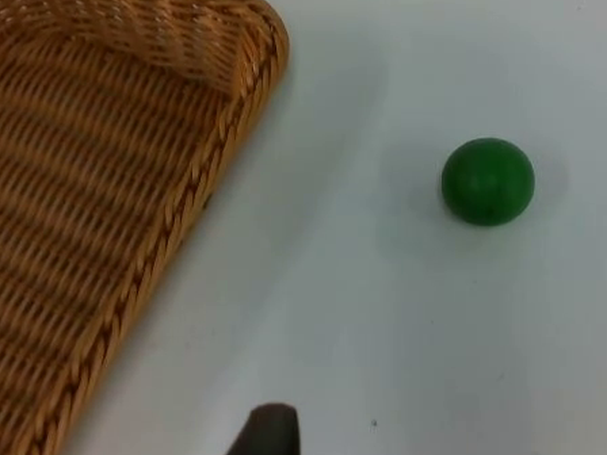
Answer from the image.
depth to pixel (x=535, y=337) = 38.3 cm
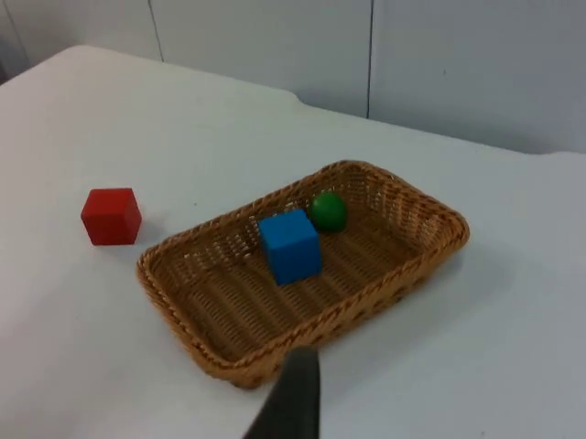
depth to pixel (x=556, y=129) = 73.2 cm
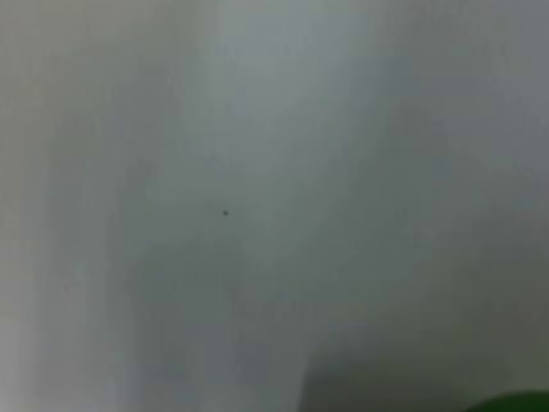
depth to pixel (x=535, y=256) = 13.6 cm
